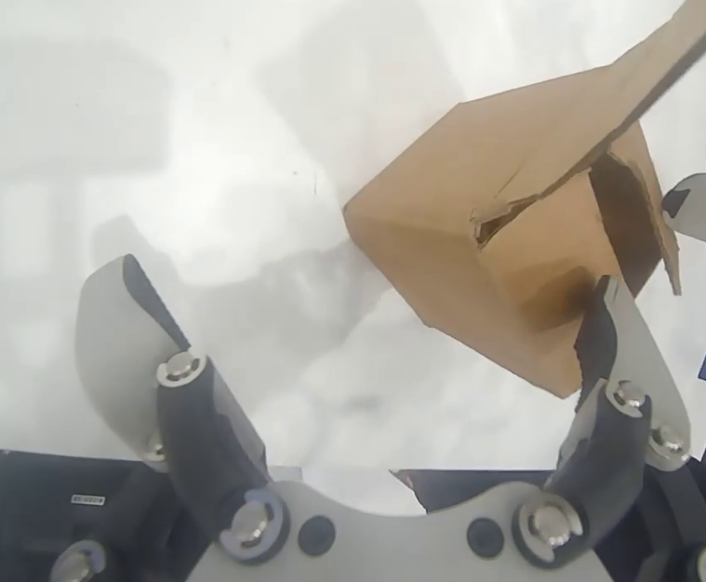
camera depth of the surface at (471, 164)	0.117 meters
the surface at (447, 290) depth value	0.134 meters
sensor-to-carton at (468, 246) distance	0.098 meters
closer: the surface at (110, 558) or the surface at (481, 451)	The surface at (110, 558)
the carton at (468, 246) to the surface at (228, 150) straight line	0.095 meters
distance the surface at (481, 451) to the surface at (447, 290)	0.159 meters
